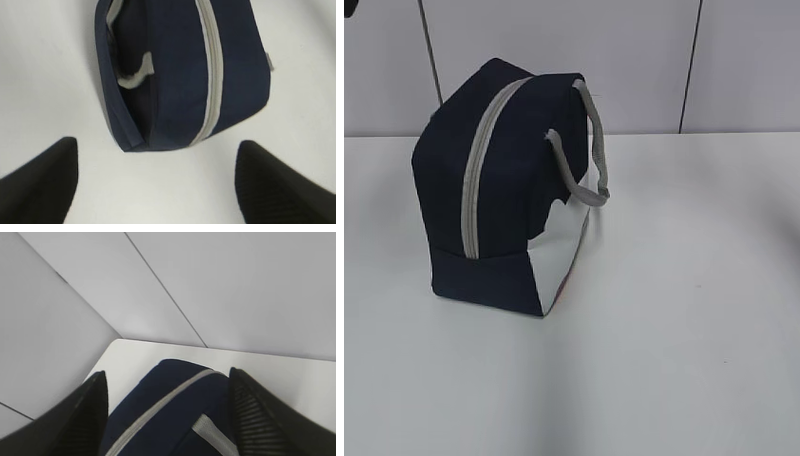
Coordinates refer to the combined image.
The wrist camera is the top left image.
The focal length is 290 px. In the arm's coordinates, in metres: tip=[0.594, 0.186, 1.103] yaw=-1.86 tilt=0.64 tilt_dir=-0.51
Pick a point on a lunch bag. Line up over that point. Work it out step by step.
Lunch bag: pixel (185, 55)
Where the gripper would land: (121, 170)
Gap right in the picture ≈ 0.043 m
Gap up in the picture ≈ 0.098 m
Picture right, in the arm's axes = (cos(yaw), sin(yaw)) = (cos(-1.86), sin(-1.86)) = (-0.285, -0.958)
Picture up, in the arm's axes = (-sin(yaw), cos(yaw)) = (0.958, -0.285)
Move = gap right × picture right + gap up × picture up = 0.043 × (-0.285, -0.958) + 0.098 × (0.958, -0.285) = (0.082, -0.069) m
Target = tip + move = (0.594, 0.186) + (0.082, -0.069) = (0.676, 0.117) m
Distance to move = √(0.082² + (-0.069)²) = 0.107 m
Lined up already (within 0.02 m)? 0.107 ≥ 0.02, so no
